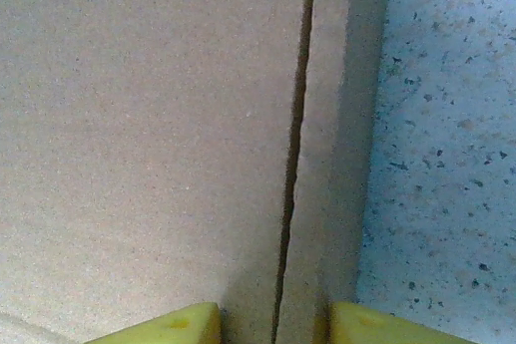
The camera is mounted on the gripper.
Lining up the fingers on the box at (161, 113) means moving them 3.3 cm to the left and 3.9 cm up.
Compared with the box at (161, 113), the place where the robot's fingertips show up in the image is lower.
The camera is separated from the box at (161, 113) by 11.4 cm.
